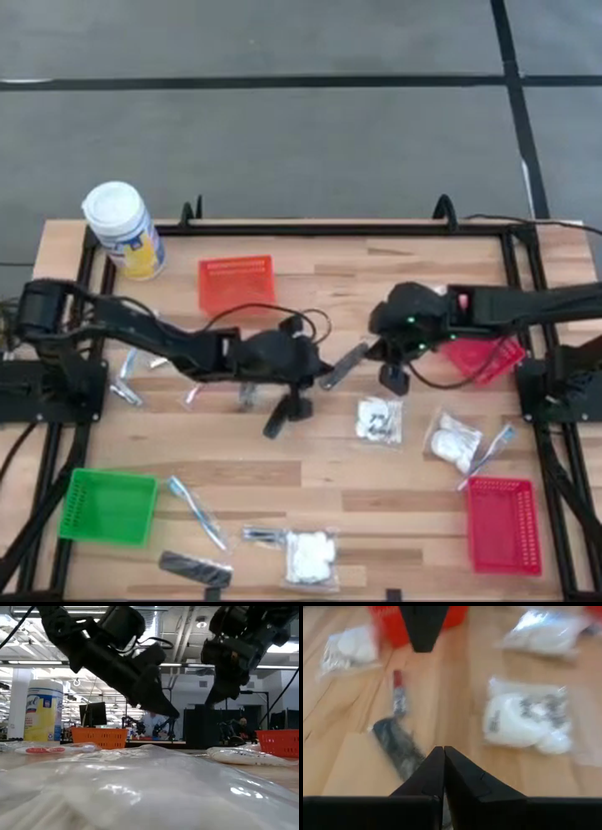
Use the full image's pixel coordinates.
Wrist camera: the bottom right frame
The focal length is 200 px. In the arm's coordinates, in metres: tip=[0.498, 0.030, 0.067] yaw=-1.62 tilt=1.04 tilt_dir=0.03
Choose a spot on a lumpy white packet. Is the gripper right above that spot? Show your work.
Lumpy white packet: pixel (524, 722)
Going straight down, the gripper lands at: (451, 800)
Gap right in the picture: about 0.072 m
Gap up in the picture: about 0.061 m
Picture right, in the arm's axes = (cos(yaw), sin(yaw)) = (cos(-1.62), sin(-1.62)) = (-0.049, -0.999)
Picture up, in the arm's axes = (-sin(yaw), cos(yaw)) = (0.999, -0.049)
Move = gap right * picture right + gap up * picture up = 0.072 * (-0.049, -0.999) + 0.061 * (0.999, -0.049) = (0.057, -0.075) m
New position = tip + move = (0.498, 0.030) + (0.057, -0.075) = (0.555, -0.045) m
Distance to move = sqrt(0.057^2 + (-0.075)^2) = 0.094 m
Lined up (within 0.02 m)? 0.094 >= 0.02, so no
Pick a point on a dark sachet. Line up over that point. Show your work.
Dark sachet: pixel (396, 744)
Going straight down, the gripper lands at: (451, 800)
Gap right in the picture: about -0.051 m
Gap up in the picture: about 0.057 m
Picture right, in the arm's axes = (cos(yaw), sin(yaw)) = (cos(-1.62), sin(-1.62)) = (-0.049, -0.999)
Picture up, in the arm's axes = (-sin(yaw), cos(yaw)) = (0.999, -0.049)
Move = gap right * picture right + gap up * picture up = -0.051 * (-0.049, -0.999) + 0.057 * (0.999, -0.049) = (0.059, 0.048) m
New position = tip + move = (0.498, 0.030) + (0.059, 0.048) = (0.557, 0.078) m
Distance to move = sqrt(0.059^2 + 0.048^2) = 0.076 m
Lined up before moving (within 0.02 m)? 0.076 >= 0.02, so no
